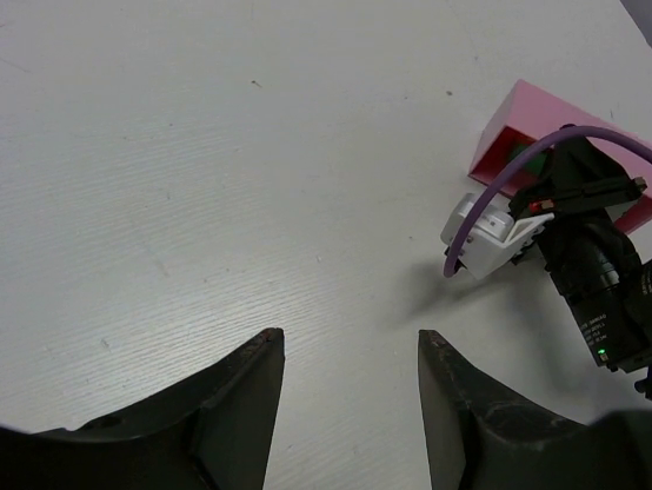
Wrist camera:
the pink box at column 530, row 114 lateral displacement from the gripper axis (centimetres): right by 15
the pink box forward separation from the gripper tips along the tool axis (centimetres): 30
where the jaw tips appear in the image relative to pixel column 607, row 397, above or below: above
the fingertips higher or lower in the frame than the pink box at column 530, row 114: lower
